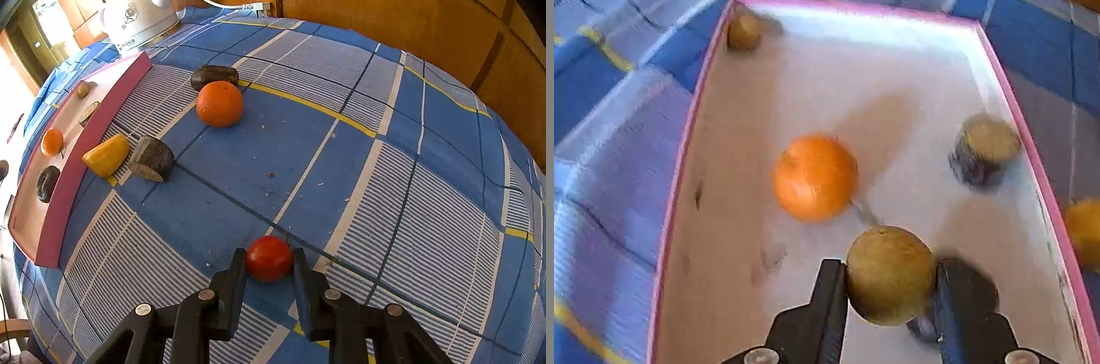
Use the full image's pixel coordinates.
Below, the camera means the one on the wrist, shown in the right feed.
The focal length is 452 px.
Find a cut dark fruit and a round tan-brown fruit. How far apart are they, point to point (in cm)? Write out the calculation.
Cut dark fruit: at (984, 148), depth: about 25.0 cm
Round tan-brown fruit: at (890, 273), depth: about 10.9 cm
Gap across the image: about 6.3 cm
Depth gap = 25.0 - 10.9 = 14.1 cm
Straight-line distance = sqrt(gap across the image^2 + depth gap^2) = sqrt(6.3^2 + 14.1^2) = 15.4 cm
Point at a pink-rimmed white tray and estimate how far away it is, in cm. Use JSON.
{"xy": [716, 114], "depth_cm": 25.6}
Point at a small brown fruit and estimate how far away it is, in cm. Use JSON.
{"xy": [746, 31], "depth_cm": 28.9}
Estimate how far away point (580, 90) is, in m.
0.242
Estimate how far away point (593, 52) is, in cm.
25.9
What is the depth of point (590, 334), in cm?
15.8
